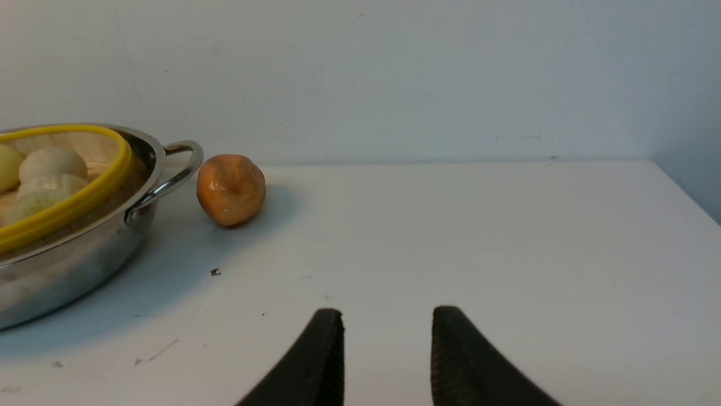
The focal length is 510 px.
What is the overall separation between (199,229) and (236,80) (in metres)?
0.174

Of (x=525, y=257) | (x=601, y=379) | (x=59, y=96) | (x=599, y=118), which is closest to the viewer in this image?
(x=601, y=379)

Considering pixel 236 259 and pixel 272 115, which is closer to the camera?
pixel 236 259

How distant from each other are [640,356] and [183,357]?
0.299 m

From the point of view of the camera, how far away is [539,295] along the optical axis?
1.252ft

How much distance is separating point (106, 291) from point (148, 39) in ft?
0.906

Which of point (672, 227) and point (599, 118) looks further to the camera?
point (599, 118)

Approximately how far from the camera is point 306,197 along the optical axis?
1.757 ft

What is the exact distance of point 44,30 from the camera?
1.787ft

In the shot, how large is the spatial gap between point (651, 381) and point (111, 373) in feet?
1.128

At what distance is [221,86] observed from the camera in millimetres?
564

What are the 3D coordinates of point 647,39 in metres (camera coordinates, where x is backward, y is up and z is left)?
(-0.498, 0.167, -0.268)

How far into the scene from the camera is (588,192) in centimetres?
50.8

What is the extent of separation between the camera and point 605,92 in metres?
0.530

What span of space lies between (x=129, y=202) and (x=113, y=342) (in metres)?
0.103

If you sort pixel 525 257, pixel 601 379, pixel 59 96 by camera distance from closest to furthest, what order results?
pixel 601 379 → pixel 525 257 → pixel 59 96

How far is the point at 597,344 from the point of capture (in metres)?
0.337

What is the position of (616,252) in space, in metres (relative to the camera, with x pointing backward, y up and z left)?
(-0.421, -0.033, -0.201)

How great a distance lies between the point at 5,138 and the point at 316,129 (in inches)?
12.01

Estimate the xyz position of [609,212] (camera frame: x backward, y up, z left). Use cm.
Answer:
(-47.4, -0.1, -22.0)

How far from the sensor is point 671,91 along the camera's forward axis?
1.720 ft

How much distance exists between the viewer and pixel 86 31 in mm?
543

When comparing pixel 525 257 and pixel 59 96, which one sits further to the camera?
pixel 59 96
